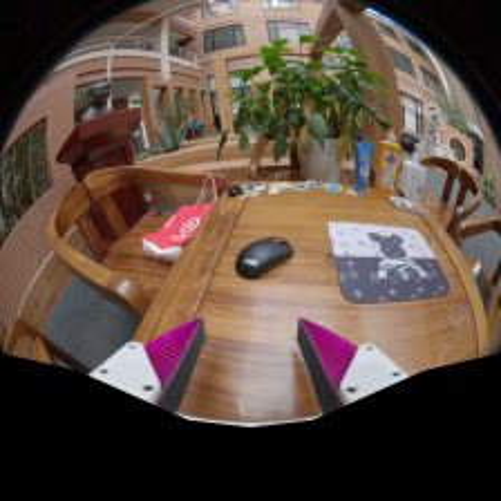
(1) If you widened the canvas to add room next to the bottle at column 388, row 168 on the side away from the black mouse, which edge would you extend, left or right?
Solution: right
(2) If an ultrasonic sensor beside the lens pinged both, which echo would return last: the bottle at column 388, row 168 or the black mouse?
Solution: the bottle
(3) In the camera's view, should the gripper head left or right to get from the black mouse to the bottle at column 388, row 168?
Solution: right
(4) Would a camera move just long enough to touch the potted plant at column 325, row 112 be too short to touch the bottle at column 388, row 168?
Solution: no
